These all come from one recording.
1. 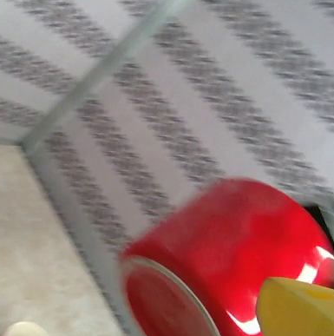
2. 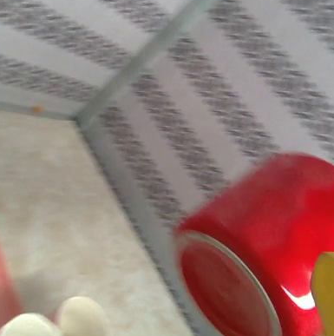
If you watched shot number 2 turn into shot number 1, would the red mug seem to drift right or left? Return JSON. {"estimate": "left"}
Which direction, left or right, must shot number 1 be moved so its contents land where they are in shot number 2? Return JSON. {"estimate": "right"}
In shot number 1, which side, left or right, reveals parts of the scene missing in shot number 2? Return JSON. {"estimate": "right"}
